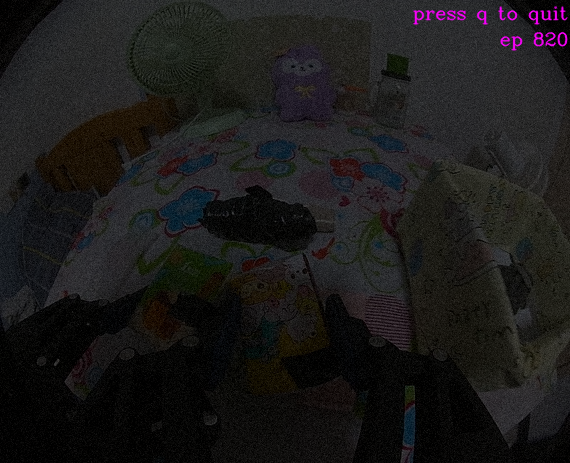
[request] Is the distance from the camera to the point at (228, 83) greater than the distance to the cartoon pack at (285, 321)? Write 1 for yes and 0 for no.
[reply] 1
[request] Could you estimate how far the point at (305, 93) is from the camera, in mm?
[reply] Roughly 394 mm
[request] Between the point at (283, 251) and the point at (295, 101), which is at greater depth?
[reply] The point at (295, 101)
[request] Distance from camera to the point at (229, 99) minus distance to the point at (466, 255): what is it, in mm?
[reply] Roughly 431 mm
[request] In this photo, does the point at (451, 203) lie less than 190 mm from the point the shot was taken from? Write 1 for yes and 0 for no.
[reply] 1
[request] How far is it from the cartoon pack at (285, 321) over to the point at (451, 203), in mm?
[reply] Roughly 125 mm
